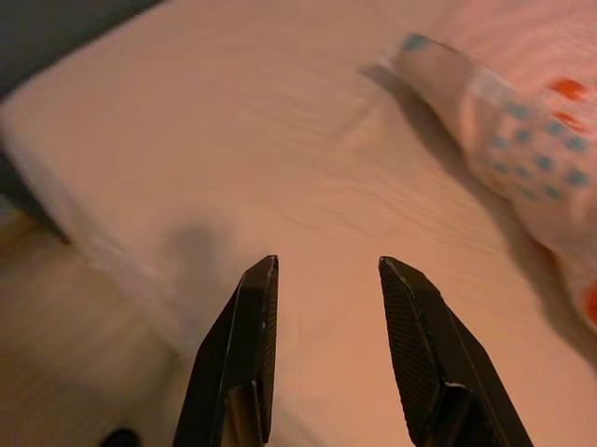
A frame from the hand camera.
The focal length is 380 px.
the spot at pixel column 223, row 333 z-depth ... 3.1 in.
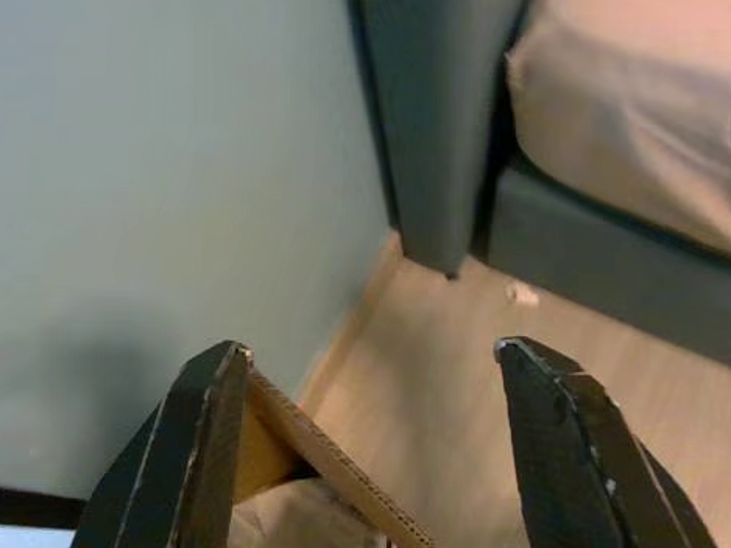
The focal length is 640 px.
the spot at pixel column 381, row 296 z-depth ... 33.0 in.
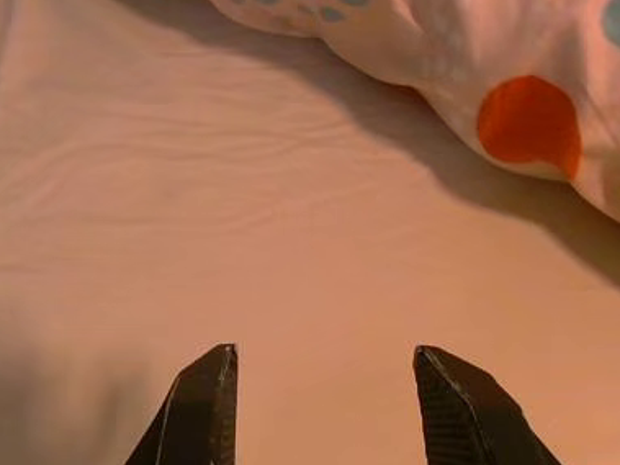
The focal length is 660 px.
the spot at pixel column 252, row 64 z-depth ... 16.2 in.
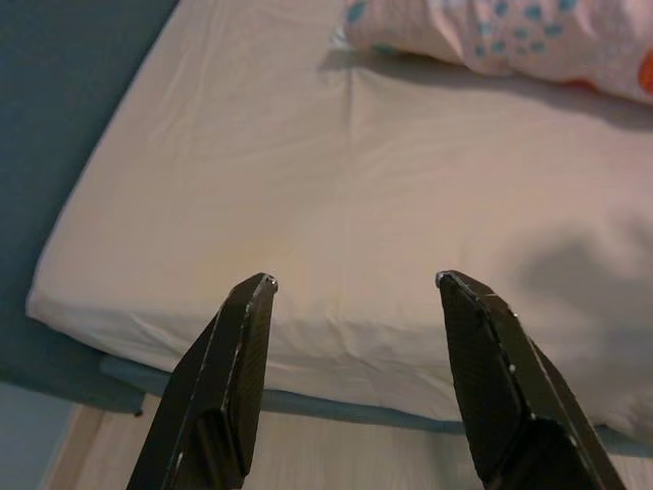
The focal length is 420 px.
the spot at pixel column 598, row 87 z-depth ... 15.9 in.
